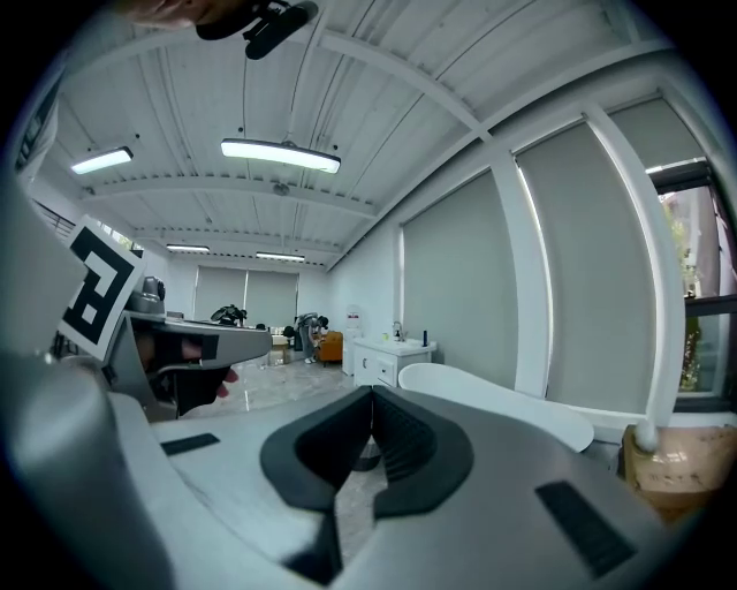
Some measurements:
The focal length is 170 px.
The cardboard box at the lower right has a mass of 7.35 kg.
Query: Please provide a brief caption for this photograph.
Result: Gripper's wide-angle view of a bright white room
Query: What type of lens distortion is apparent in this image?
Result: The image shows strong fisheye distortion, with curved lines and dark corners.
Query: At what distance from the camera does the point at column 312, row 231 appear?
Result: Roughly 3.54 m.
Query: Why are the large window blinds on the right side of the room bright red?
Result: The large blinds on the right are not red; they are grey.
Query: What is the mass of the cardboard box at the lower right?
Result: 7.35 kg
